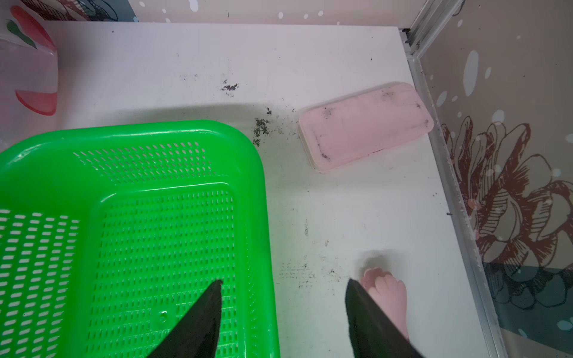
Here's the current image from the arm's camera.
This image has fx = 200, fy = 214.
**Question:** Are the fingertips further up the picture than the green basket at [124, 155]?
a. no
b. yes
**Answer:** a.

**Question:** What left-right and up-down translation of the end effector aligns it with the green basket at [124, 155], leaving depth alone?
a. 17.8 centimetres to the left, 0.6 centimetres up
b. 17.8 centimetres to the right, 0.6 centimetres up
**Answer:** a.

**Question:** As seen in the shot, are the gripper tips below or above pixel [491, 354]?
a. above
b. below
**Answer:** a.

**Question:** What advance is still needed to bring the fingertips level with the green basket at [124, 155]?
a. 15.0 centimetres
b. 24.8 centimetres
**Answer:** a.

